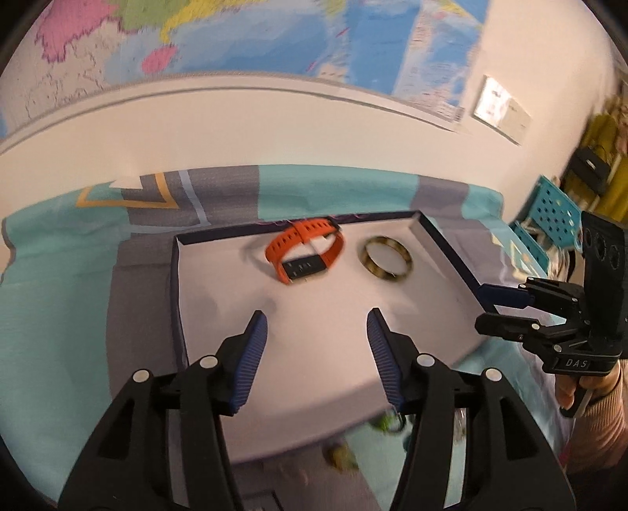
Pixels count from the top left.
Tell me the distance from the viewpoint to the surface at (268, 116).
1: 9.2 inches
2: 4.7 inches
1
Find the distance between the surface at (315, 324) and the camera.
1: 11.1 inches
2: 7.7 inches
2
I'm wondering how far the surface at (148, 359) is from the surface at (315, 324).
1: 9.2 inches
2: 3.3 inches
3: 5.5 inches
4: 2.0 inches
3
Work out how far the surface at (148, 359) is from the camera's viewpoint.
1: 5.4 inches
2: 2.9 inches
1
